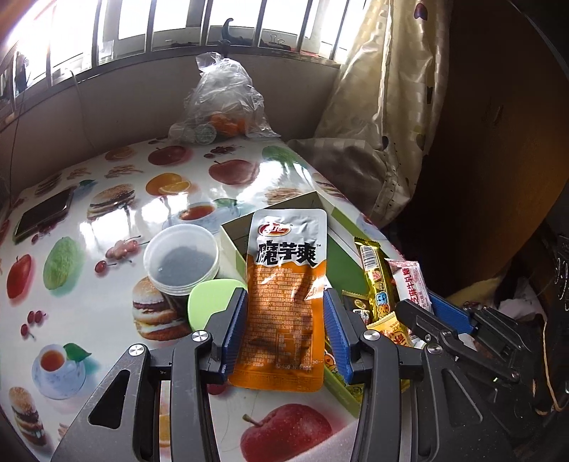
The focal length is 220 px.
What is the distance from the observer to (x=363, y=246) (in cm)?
23.6

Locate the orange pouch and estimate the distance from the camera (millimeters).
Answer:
[284,269], 134 millimeters

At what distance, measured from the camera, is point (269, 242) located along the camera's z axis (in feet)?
0.477

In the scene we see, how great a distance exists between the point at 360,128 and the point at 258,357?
2.360 feet

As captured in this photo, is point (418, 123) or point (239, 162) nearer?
point (239, 162)

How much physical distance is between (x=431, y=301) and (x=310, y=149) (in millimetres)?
585

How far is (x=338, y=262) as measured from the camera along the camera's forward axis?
0.882 feet

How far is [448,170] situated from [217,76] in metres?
0.802

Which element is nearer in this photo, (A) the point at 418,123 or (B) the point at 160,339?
(B) the point at 160,339

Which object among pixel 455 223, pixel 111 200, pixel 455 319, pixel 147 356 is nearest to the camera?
pixel 147 356

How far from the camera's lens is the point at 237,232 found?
0.253 m

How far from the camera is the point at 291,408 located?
0.153m

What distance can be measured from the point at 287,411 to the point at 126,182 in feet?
1.347

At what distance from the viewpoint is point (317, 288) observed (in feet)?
0.418

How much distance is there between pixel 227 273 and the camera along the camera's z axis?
23.5 centimetres

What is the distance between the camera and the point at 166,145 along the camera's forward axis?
15.88 inches

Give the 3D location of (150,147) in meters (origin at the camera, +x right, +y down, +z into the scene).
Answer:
(-0.294, -0.203, 0.393)

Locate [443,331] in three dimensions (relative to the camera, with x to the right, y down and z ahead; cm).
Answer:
(10.1, 5.8, 10.1)
